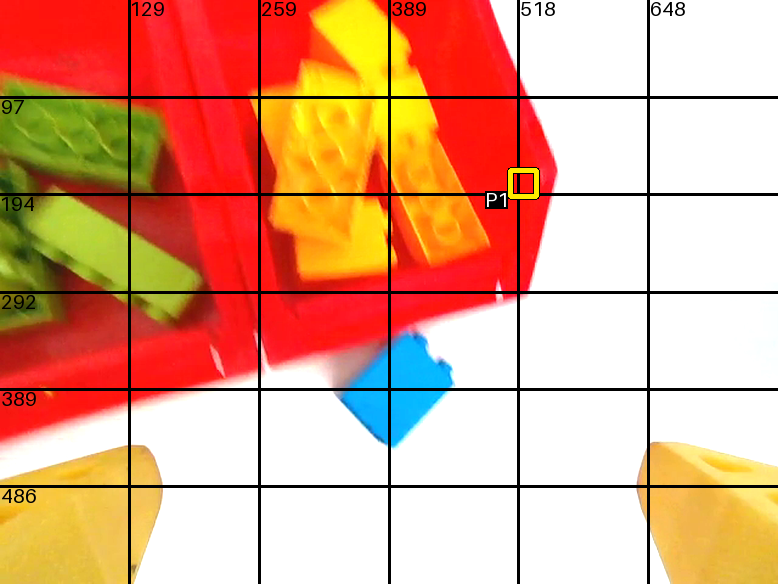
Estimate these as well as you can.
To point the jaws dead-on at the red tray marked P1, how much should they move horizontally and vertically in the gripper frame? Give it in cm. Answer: right 5.0 centimeters; up 2.9 centimeters
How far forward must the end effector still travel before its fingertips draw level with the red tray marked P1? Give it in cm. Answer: 11.9 centimeters
